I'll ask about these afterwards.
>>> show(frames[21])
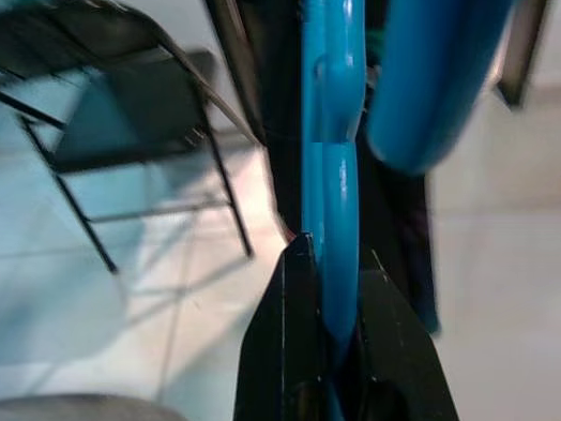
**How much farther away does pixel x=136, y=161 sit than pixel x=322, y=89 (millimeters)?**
820 millimeters.

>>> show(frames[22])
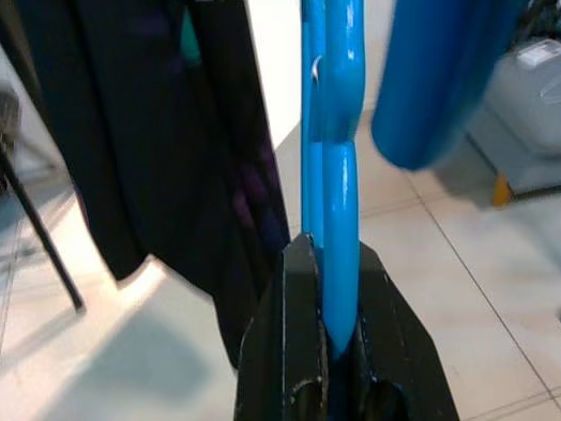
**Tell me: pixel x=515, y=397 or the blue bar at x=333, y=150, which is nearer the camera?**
The blue bar at x=333, y=150.

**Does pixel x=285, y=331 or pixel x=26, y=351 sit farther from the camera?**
Pixel x=26, y=351.

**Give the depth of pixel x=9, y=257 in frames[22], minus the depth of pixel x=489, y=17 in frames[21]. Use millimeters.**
1034 millimeters.

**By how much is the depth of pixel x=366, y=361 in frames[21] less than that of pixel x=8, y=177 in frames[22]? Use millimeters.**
765 millimeters.

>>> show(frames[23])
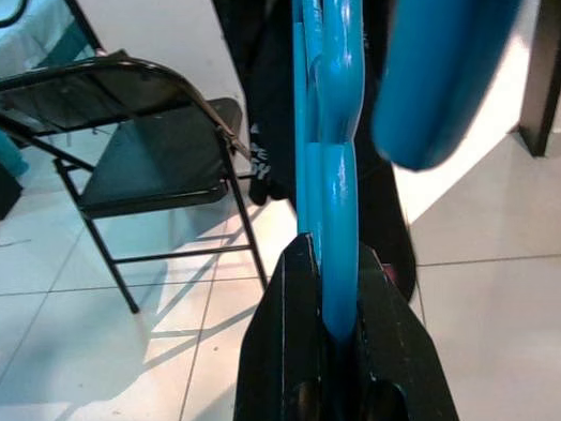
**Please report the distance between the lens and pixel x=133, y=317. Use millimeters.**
1173 millimeters.

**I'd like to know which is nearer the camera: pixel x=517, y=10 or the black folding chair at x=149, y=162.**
Pixel x=517, y=10.

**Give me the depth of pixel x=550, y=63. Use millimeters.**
1054 millimeters.

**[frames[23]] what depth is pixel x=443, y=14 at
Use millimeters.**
62 millimeters.

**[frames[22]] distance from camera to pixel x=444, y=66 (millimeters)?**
63 millimeters.

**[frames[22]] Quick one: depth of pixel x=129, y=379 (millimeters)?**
913 millimeters.

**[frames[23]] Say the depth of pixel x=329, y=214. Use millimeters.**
74 millimeters.

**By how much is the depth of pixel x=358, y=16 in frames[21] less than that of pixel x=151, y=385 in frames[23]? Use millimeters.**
957 millimeters.

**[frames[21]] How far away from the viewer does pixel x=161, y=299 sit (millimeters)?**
1075 millimeters.

